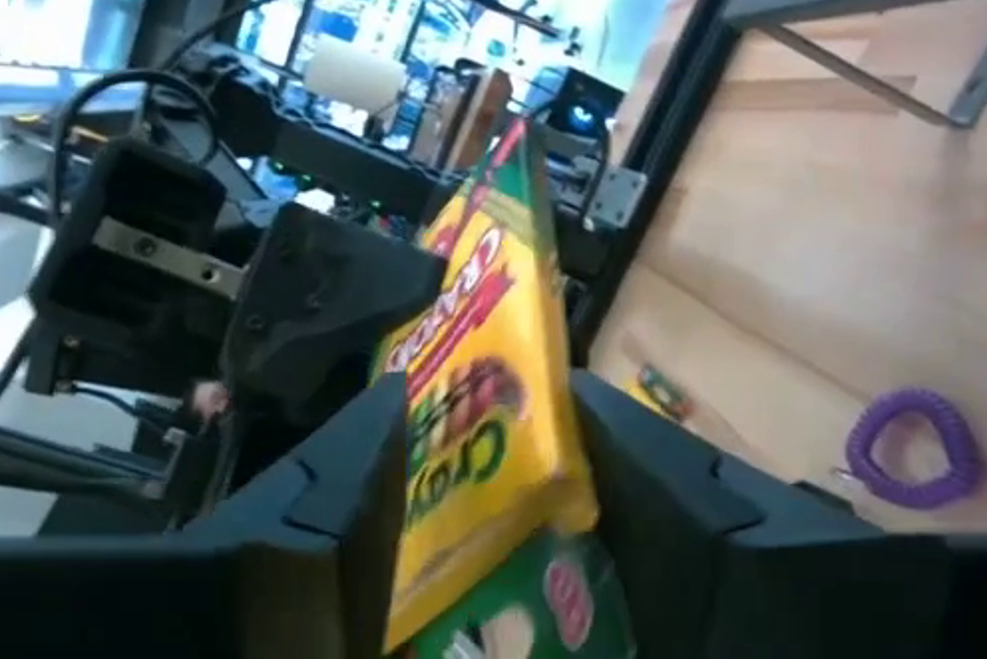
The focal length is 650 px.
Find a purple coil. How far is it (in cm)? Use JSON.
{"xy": [912, 401], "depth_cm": 28.2}
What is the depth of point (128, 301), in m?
0.199
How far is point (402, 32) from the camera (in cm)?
365.9
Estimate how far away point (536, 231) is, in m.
0.134
